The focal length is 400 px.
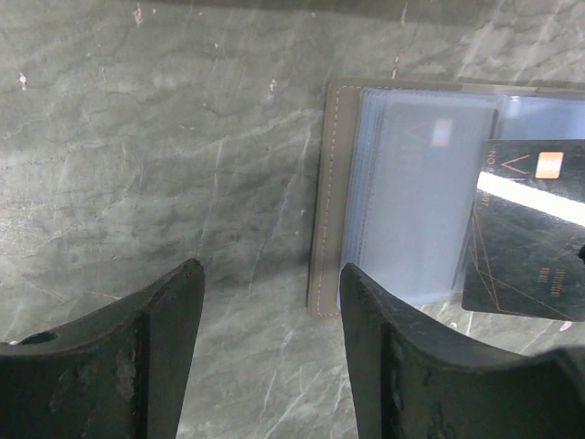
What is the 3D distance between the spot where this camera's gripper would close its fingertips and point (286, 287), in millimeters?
27

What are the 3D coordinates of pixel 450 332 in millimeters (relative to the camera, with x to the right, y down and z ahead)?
(34, 24, 84)

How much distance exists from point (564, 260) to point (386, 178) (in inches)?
3.52

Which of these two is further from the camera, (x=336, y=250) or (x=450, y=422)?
(x=336, y=250)

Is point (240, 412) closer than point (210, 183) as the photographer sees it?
No

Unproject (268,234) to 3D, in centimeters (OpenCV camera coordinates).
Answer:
(-1.0, 0.6, 16.0)

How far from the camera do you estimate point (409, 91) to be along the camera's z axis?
155mm

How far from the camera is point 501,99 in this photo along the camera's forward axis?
17.4 cm

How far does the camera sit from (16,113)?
115mm

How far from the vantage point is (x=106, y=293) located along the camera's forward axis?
0.145 metres

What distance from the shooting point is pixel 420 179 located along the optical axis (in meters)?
0.166

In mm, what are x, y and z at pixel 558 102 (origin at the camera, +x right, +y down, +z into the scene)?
(120, -53, 179)

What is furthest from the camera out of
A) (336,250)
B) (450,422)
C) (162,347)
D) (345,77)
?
(336,250)

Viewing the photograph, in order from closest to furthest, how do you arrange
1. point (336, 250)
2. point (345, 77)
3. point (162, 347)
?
point (162, 347)
point (345, 77)
point (336, 250)

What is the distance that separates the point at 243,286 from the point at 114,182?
2.58 inches

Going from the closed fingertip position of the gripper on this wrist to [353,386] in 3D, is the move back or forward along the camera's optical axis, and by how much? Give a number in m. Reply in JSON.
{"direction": "back", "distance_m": 0.031}

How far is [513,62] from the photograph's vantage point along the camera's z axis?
172mm

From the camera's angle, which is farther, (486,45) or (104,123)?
(486,45)

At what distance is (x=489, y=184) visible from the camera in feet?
0.559

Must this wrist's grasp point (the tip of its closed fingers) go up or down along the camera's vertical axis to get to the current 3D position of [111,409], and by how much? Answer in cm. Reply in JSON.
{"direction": "down", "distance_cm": 1.7}

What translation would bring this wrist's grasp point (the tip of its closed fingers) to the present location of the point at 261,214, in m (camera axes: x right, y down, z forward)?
(-0.004, -0.020, 0.007)

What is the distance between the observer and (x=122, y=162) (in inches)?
5.13

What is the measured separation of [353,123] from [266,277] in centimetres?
7.2

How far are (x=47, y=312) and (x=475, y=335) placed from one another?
0.222 meters

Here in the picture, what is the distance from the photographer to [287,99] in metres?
0.142

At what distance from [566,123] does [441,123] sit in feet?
0.226

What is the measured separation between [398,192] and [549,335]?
18.4 cm
